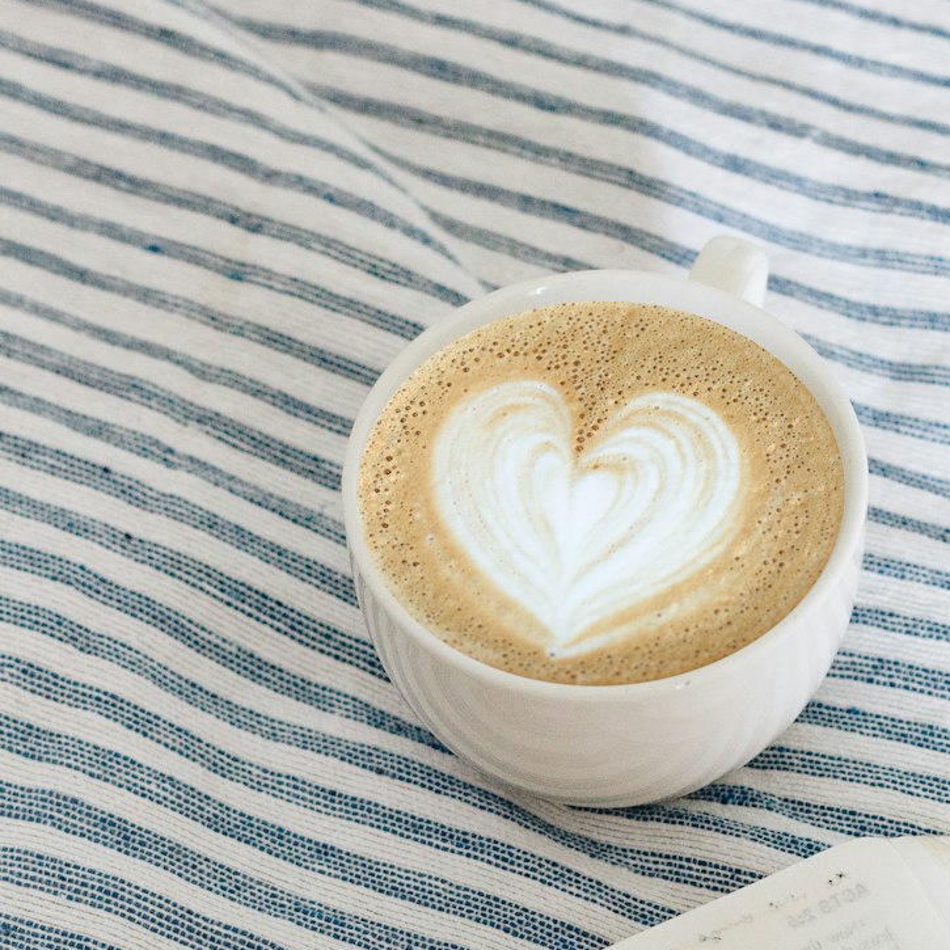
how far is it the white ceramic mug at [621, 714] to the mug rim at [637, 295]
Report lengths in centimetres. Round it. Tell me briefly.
I get 9 cm.

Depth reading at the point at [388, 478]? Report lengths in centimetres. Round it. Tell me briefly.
Somewhere near 48 cm.

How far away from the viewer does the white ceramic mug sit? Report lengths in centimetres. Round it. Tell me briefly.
The camera is 46 cm from the white ceramic mug.

